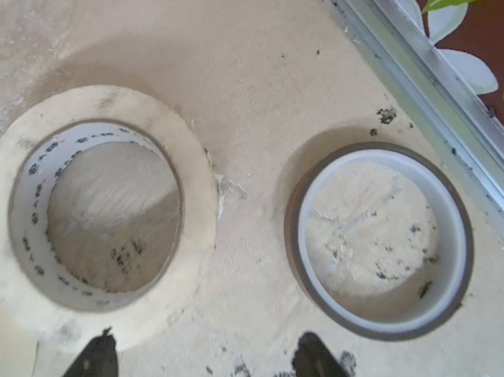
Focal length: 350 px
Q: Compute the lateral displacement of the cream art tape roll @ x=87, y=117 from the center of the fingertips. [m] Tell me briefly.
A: Best guess: 0.057 meters left.
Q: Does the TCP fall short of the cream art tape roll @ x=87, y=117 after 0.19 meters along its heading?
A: No.
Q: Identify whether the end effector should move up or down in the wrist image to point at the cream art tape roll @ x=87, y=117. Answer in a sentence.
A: Go up.
